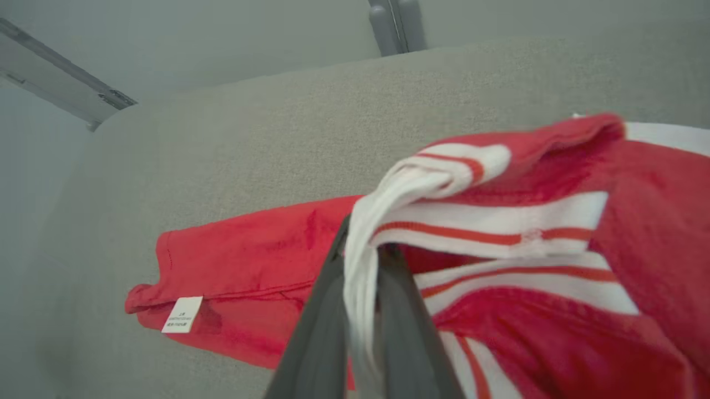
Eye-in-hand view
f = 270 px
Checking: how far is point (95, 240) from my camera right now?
0.375 m
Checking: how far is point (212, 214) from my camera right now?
0.306 m
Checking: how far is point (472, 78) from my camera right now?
0.263 m
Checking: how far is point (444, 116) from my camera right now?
0.254 m
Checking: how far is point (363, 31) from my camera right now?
0.576 m
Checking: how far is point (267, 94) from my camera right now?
0.364 m
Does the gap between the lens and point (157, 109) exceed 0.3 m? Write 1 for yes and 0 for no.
1
